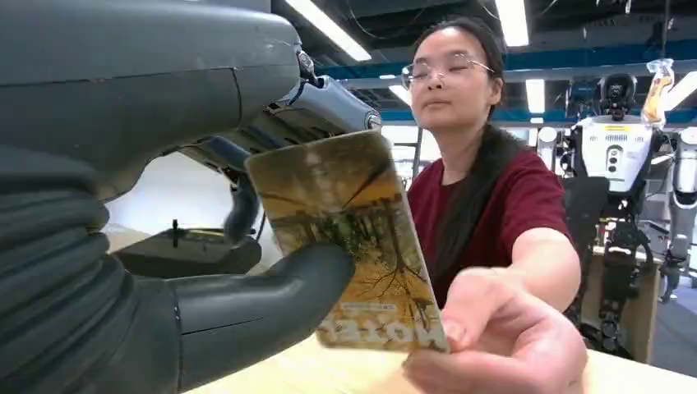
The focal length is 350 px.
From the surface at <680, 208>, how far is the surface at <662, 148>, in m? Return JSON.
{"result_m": 0.30}
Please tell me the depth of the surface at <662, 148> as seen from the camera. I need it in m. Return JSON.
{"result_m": 1.65}
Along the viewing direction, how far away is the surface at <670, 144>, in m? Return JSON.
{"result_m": 1.62}
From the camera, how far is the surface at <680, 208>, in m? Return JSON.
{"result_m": 1.57}
